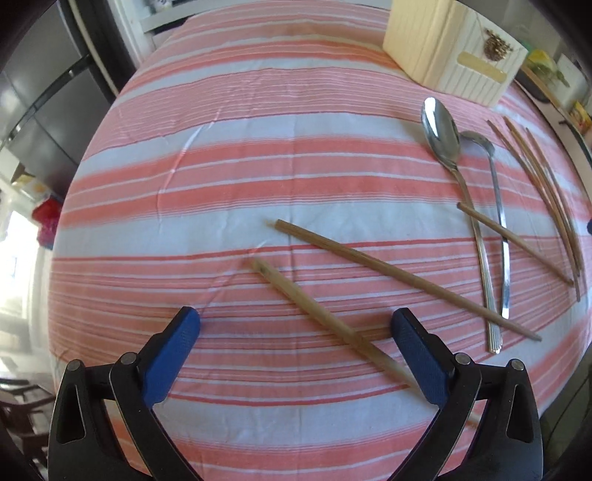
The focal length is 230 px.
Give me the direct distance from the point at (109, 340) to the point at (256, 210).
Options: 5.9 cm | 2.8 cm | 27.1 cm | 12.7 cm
12.7 cm
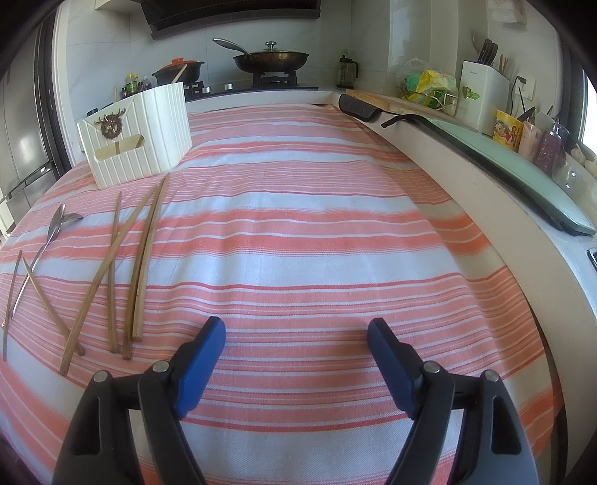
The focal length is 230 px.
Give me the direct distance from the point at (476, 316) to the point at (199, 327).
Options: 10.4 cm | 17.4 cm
17.4 cm
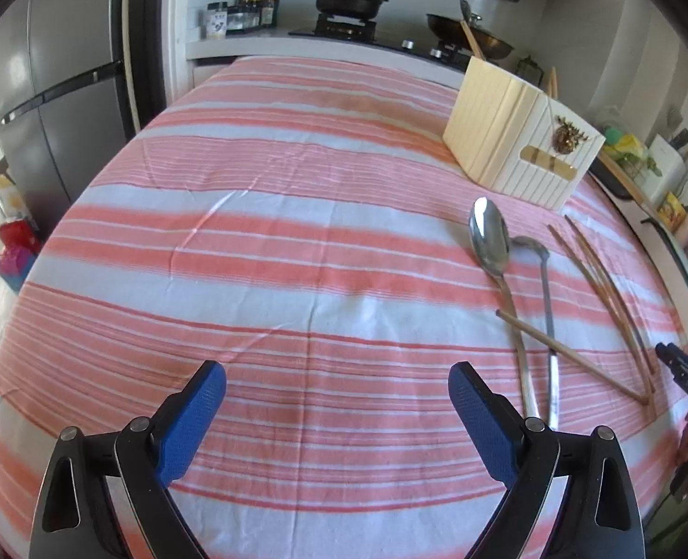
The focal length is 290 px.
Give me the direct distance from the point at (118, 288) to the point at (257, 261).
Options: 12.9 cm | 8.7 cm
8.7 cm
